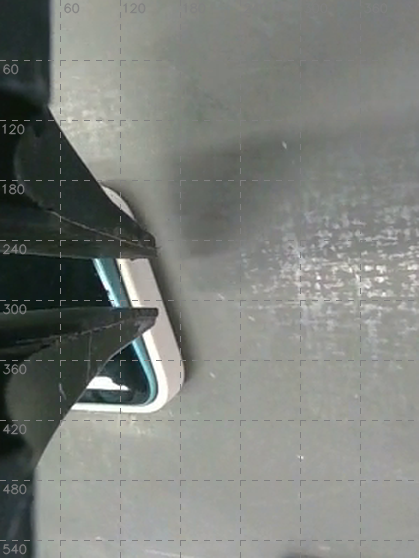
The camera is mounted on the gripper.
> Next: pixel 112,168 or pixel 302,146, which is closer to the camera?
pixel 302,146
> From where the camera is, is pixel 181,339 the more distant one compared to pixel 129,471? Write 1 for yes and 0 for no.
0
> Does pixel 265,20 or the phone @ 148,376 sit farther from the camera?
the phone @ 148,376
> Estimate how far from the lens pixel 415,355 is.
around 5.4 inches
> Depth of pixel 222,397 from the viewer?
around 7.0 inches
